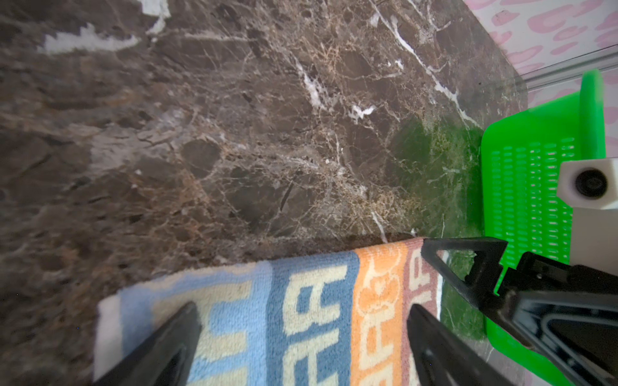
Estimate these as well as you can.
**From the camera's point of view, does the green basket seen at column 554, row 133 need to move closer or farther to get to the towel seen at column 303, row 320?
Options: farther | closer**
closer

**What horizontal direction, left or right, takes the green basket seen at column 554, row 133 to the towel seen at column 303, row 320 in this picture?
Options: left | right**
left

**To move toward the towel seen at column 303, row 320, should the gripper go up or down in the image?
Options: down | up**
down

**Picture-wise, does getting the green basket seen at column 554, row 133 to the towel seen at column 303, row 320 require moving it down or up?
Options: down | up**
down

